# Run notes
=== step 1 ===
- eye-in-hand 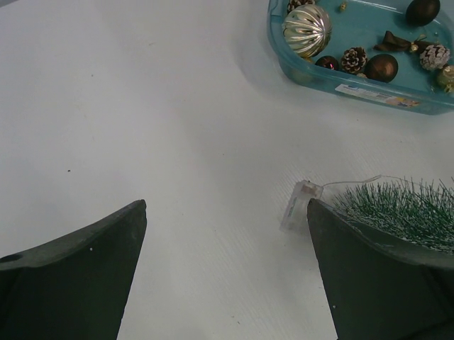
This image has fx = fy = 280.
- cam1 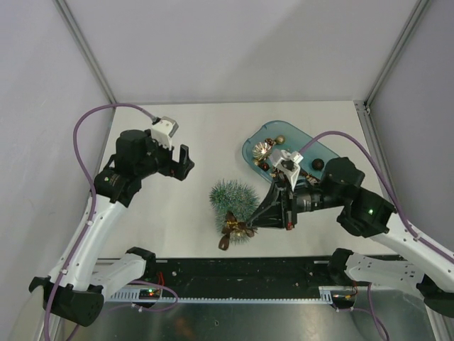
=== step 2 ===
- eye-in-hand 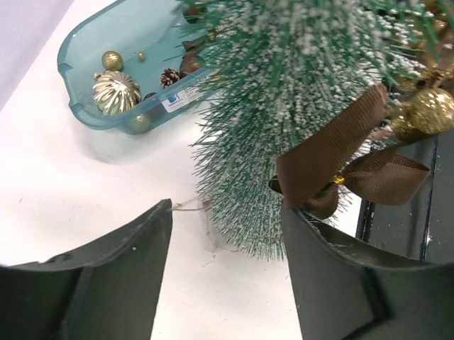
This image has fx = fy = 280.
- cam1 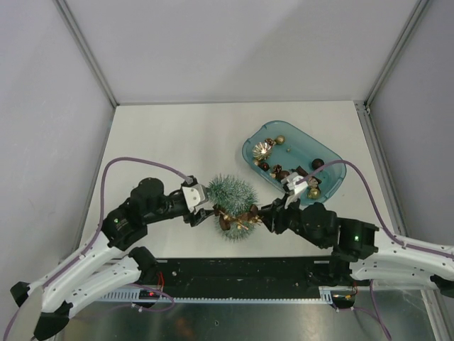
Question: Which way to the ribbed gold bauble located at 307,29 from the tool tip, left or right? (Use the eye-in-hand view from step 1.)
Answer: Easy: right.

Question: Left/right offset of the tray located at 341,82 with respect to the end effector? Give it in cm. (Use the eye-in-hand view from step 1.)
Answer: Should be 15.6 cm to the right.

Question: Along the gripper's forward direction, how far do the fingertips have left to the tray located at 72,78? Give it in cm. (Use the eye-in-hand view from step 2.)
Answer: 33.6 cm more.

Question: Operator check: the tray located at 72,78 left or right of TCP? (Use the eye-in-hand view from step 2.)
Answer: Left, I think.

